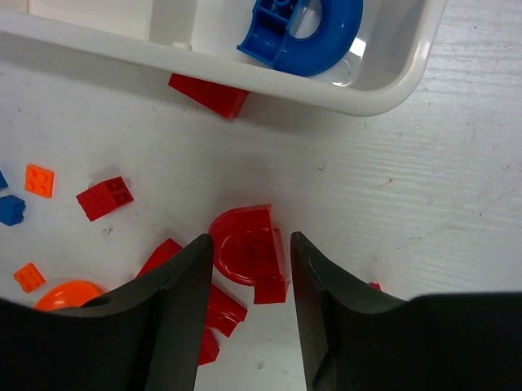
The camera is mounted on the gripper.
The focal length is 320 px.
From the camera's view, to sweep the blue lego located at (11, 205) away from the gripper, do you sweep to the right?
no
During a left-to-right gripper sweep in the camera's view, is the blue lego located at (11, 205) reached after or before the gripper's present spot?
before
